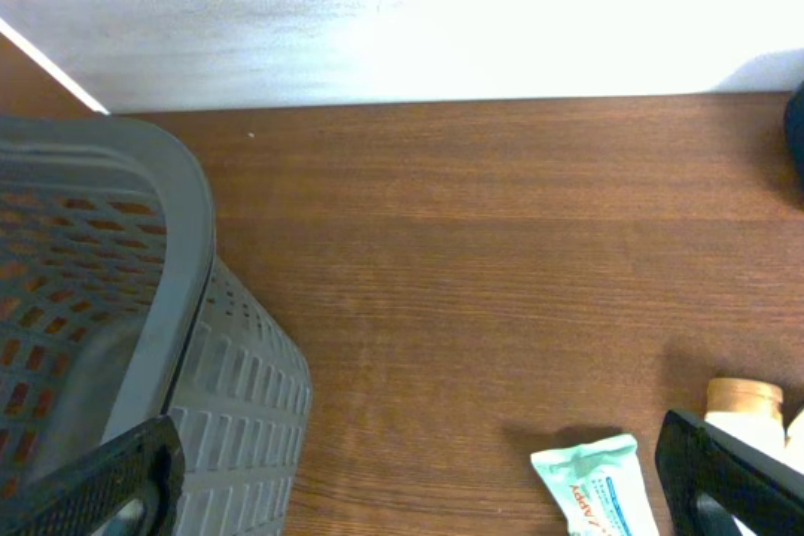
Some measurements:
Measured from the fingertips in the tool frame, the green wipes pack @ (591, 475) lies 12.6 cm to the right, 22.4 cm down and 18.4 cm forward.
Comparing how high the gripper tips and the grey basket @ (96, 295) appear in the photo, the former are lower.
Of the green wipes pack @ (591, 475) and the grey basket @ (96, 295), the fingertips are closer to the green wipes pack.
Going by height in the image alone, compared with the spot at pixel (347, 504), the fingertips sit higher.
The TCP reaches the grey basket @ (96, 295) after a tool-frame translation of 29.6 cm to the left, 14.0 cm down and 30.7 cm forward.
